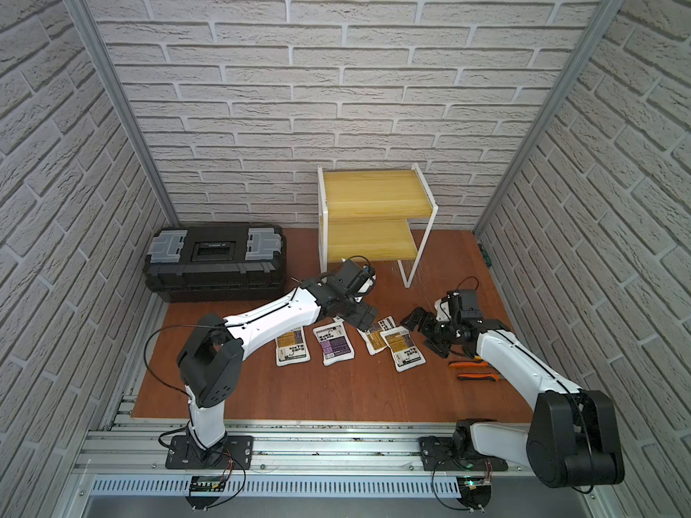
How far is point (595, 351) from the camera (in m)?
0.745
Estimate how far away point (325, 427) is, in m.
0.826
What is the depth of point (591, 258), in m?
0.756
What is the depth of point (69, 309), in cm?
70.7
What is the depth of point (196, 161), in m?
1.035
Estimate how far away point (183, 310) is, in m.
1.010
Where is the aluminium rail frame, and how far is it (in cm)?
(367, 456), 76.5 cm
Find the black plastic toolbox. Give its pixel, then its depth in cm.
(183, 263), 90.4 cm
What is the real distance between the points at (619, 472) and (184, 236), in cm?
103.9
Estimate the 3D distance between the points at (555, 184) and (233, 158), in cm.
95.9
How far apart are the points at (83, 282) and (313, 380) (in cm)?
63.0
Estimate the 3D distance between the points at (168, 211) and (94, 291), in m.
0.452
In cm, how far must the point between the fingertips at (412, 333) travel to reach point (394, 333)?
6.2
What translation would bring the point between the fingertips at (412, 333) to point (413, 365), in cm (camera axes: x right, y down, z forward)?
0.5, 9.4, 0.5
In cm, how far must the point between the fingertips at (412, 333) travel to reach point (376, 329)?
11.2
